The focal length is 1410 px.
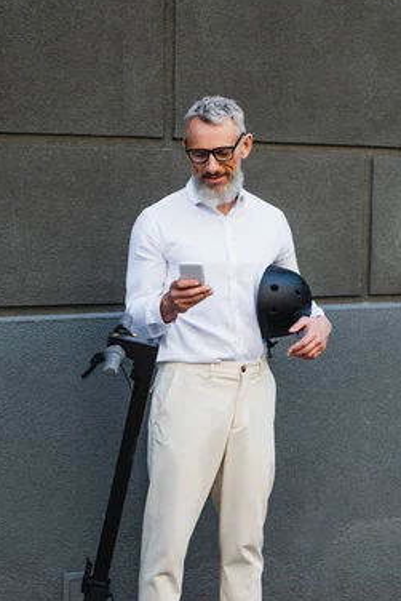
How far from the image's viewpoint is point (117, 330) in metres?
4.80

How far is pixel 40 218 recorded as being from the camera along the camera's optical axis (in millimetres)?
5452

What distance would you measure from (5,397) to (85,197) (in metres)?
0.84

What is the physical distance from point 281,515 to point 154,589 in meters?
1.10

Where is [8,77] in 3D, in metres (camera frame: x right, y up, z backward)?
(-0.72, 0.84, -5.36)

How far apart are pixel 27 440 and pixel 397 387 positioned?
1795 millimetres

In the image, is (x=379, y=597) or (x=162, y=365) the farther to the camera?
(x=379, y=597)

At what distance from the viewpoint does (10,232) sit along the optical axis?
5.39 metres

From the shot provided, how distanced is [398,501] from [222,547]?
139 cm

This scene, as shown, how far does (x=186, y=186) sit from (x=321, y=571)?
1.93 m

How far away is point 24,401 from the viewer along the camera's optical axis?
5447mm

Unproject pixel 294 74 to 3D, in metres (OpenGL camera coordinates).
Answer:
(0.40, 0.95, -6.01)

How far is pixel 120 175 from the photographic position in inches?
221

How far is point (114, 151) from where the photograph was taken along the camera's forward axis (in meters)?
5.59

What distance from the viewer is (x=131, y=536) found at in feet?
18.8

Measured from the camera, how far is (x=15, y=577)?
5474 millimetres

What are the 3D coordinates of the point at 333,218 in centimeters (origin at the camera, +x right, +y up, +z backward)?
(58, 36, -616)

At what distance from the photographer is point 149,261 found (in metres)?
5.05

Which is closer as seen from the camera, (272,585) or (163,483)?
(163,483)

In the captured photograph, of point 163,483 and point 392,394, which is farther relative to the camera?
point 392,394

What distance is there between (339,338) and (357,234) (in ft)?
1.54
